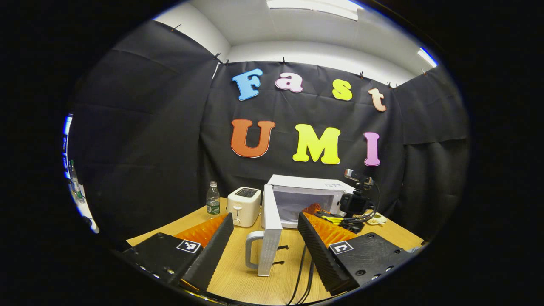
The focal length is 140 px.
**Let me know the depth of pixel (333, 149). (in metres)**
Roughly 0.87 m.

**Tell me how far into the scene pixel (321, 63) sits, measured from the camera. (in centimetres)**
Its depth is about 94 cm.

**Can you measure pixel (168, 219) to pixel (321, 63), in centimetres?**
About 189 cm, straight-line.

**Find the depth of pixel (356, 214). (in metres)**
0.25 m, roughly.

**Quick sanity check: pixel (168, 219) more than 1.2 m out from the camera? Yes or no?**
No

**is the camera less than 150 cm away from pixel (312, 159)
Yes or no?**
Yes

